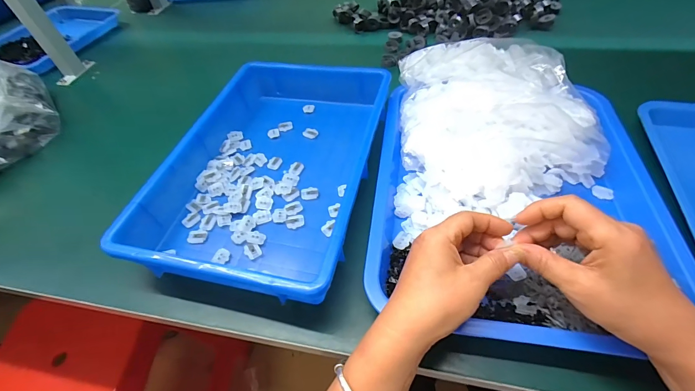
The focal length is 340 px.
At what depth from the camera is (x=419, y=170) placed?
1.420 feet

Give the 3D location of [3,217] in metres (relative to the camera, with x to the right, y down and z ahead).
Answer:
(-0.540, 0.034, 0.532)

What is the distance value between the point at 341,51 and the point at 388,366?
640 mm

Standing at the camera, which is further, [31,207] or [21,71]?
[21,71]

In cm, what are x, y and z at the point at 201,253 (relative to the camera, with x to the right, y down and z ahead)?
(-17.1, 6.9, 39.7)

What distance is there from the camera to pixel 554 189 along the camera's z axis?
0.40 m

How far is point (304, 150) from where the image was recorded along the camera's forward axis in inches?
19.67

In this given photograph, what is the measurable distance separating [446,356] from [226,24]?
871mm

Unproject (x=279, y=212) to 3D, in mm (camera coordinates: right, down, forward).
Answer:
(-86, 21, 423)

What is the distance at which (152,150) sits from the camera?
63.6 centimetres

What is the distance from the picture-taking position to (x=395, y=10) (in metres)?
0.74

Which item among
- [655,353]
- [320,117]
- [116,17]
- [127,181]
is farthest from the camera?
[116,17]

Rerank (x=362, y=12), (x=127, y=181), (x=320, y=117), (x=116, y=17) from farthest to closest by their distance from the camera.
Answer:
1. (x=116, y=17)
2. (x=362, y=12)
3. (x=127, y=181)
4. (x=320, y=117)

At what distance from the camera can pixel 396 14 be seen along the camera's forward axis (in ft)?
2.42

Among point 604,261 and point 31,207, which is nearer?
point 604,261

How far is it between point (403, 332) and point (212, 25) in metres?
0.88

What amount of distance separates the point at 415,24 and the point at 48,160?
2.417ft

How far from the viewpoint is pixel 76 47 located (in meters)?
0.82

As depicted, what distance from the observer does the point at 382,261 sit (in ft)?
1.15

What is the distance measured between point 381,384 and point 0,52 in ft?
3.71

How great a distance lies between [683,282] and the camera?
30.3cm

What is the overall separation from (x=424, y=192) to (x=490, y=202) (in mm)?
76

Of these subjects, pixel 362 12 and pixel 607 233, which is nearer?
pixel 607 233
